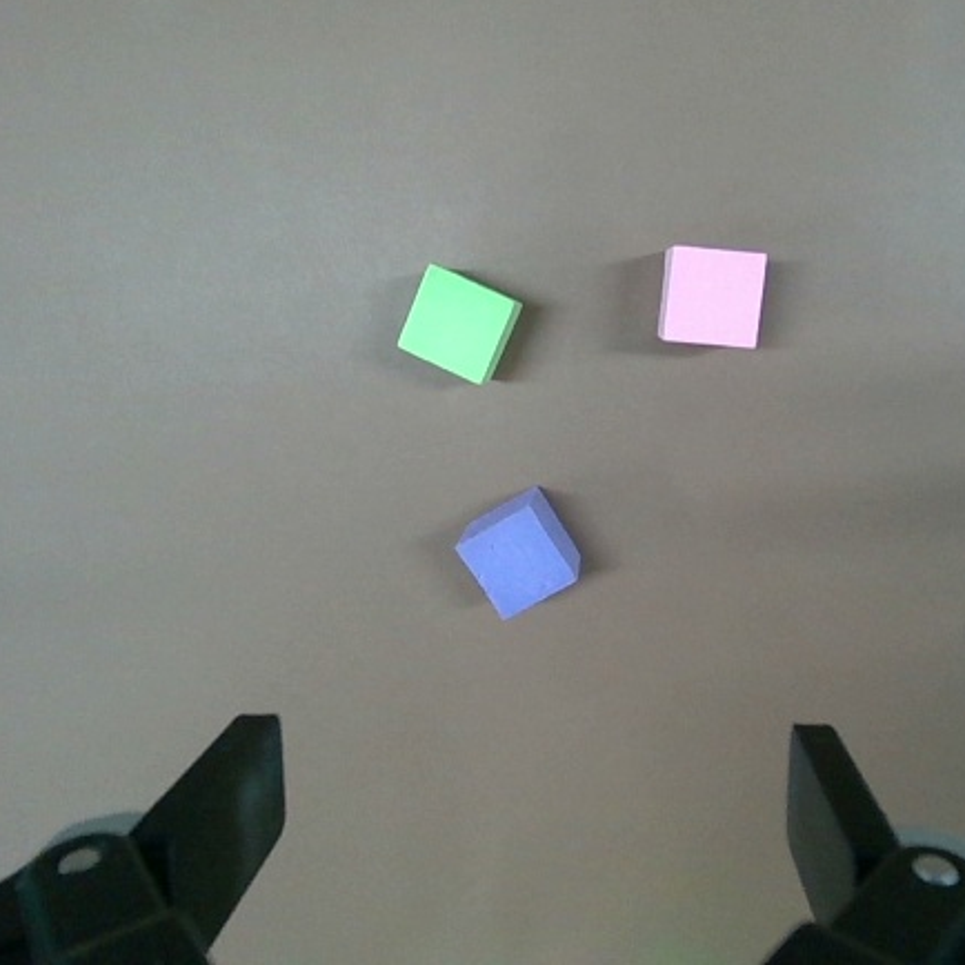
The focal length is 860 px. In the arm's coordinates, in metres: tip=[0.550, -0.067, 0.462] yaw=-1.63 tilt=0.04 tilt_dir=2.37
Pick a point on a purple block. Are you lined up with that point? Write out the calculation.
Purple block: at (519, 552)
Going straight down, the gripper lands at: (593, 452)
Offset right in the image ≈ -0.050 m
Offset up in the image ≈ -0.059 m
Image right, in the arm's axes = (cos(yaw), sin(yaw)) = (cos(-1.63), sin(-1.63)) = (-0.059, -0.998)
Image up, in the arm's axes = (-sin(yaw), cos(yaw)) = (0.998, -0.059)
Move = offset right · image right + offset up · image up = -0.050 · (-0.059, -0.998) + (-0.059) · (0.998, -0.059) = (-0.056, 0.053) m
New position = tip + move = (0.550, -0.067) + (-0.056, 0.053) = (0.494, -0.014) m
Length of the move = √((-0.056)² + 0.053²) = 0.077 m
Lined up (within 0.02 m)? 0.077 ≥ 0.02, so no
